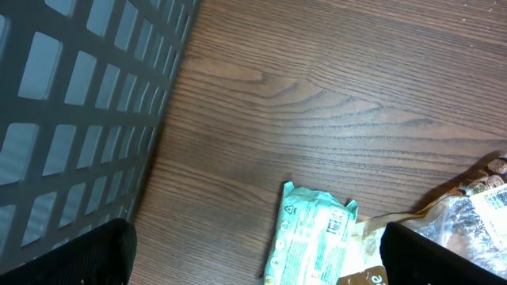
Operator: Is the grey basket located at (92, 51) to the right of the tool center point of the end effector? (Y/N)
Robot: N
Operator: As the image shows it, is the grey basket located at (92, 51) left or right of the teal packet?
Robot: left
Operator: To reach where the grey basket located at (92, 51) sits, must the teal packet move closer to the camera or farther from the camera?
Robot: closer
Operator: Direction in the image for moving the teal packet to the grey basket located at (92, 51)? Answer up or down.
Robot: up
